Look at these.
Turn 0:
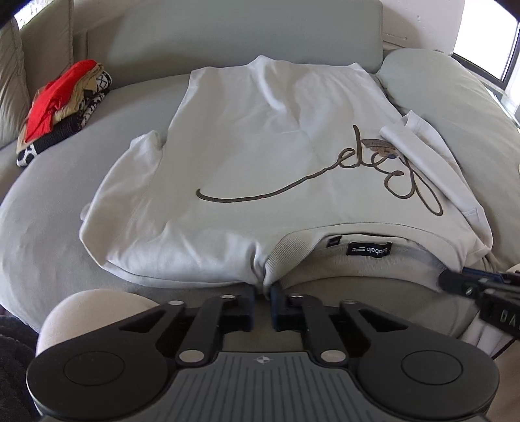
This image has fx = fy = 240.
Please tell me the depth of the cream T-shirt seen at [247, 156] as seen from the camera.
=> 10.6 in.
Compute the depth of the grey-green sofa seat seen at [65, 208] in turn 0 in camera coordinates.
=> 9.0 in.
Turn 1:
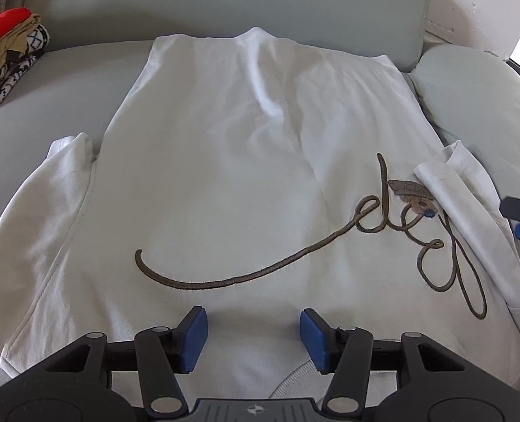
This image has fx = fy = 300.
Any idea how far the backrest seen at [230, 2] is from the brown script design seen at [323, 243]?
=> 19.0 in.
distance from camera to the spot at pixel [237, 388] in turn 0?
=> 1.9 in.
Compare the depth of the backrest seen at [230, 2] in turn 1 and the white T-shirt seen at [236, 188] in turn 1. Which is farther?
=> The backrest.
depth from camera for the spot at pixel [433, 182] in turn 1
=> 10.1 in.
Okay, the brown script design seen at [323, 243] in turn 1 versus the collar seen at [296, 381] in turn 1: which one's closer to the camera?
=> The collar.
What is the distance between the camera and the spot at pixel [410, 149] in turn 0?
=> 10.4 in.
